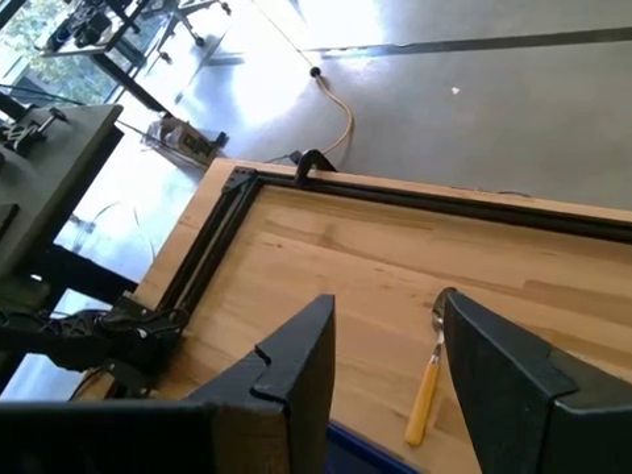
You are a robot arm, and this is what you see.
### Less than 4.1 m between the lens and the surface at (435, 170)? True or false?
True

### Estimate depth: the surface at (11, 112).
127.6 cm

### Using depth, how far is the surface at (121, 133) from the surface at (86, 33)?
159.2 cm

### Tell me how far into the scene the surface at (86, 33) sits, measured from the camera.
227.4 cm

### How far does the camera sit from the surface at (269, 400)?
5.8 cm

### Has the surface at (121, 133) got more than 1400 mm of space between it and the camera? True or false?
False

